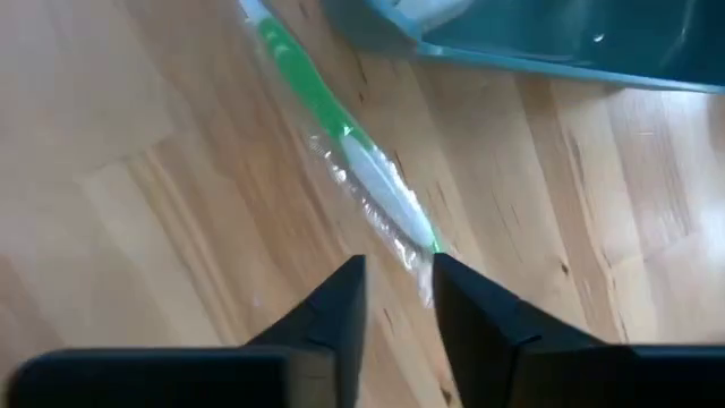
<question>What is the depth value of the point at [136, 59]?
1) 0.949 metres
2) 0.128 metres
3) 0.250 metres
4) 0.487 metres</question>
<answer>2</answer>
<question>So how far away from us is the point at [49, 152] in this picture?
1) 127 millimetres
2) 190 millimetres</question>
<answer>1</answer>
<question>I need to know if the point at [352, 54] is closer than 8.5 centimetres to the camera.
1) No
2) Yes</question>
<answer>1</answer>
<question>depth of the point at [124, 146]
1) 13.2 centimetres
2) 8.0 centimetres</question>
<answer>1</answer>
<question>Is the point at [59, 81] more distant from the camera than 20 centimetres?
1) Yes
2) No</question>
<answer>2</answer>
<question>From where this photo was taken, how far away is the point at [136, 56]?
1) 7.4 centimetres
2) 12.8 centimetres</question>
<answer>2</answer>
